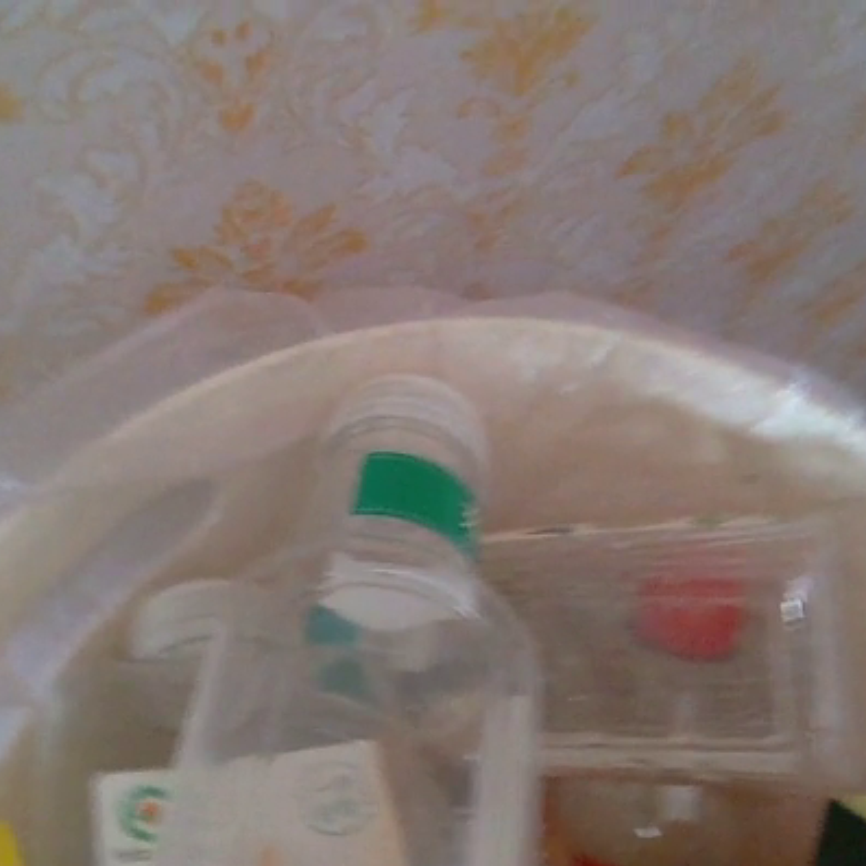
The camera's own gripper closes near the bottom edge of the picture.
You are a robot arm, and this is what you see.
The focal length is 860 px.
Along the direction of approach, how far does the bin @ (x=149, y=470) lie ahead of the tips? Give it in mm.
About 93mm along the axis.

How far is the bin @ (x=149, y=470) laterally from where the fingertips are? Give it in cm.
Looks like 5.5cm left.

